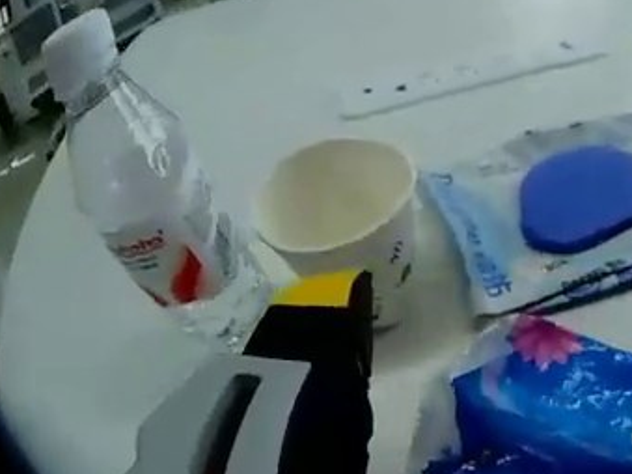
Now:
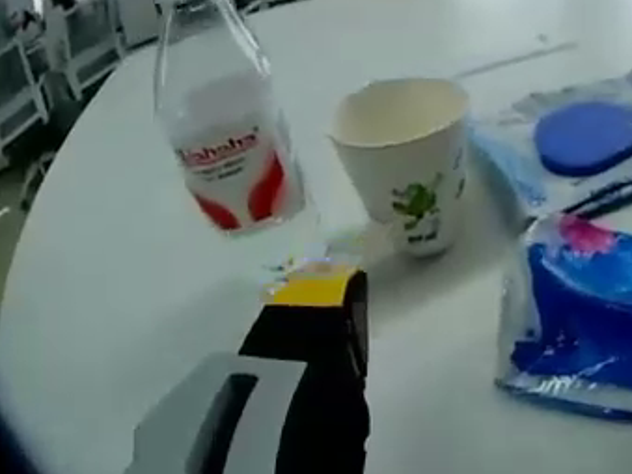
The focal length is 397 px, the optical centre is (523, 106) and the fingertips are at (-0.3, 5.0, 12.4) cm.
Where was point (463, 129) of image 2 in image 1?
[412, 208]
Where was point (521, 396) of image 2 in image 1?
out of view
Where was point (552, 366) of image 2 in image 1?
out of view
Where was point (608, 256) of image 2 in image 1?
[564, 372]
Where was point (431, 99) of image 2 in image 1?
[370, 177]
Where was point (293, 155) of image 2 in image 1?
[213, 239]
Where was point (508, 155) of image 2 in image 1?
[480, 219]
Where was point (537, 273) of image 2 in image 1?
[461, 401]
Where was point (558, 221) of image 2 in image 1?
[511, 325]
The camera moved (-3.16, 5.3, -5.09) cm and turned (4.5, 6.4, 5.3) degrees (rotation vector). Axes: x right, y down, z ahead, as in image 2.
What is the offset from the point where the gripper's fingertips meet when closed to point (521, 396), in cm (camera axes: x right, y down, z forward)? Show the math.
Same point in image 1: out of view, so can't triangulate
Depth by eye: about 13.4 cm
Right of the camera: about -0.1 cm
Down from the camera: about 12.2 cm
From the fingertips = (right, down, depth) - fingertips = (-0.1, 12.2, 13.4) - (-0.3, 5.0, 12.4) = (0.2, 7.2, 1.0) cm
Between the fingers? no
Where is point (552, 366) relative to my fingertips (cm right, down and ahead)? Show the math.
Same point in image 1: out of view, so can't triangulate
Depth by eye: about 14.1 cm
Right of the camera: about 1.2 cm
Down from the camera: about 11.0 cm
From the fingertips = (right, down, depth) - fingertips = (1.2, 11.0, 14.1) - (-0.3, 5.0, 12.4) = (1.5, 6.0, 1.7) cm
Between the fingers? no
